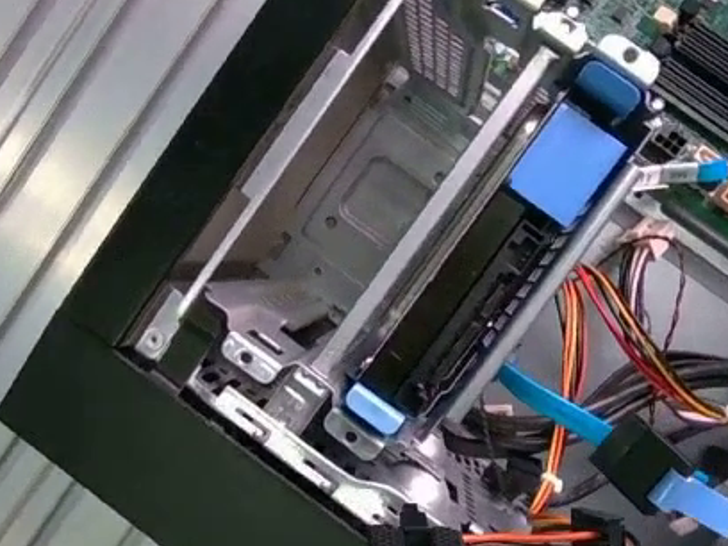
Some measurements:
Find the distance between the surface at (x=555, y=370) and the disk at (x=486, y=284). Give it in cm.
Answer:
16.2
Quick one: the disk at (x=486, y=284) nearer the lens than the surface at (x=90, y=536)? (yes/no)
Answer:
yes
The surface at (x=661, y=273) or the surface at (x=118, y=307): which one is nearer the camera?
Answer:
surface at (x=118, y=307)
